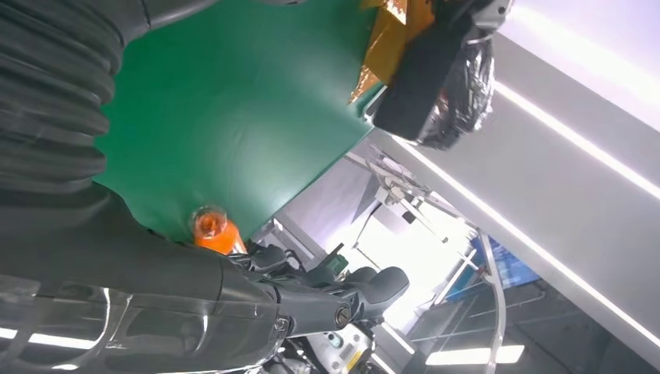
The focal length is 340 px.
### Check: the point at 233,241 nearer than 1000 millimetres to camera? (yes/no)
Yes.

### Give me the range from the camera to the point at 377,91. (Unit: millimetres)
799

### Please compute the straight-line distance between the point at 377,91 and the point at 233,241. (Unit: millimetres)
480

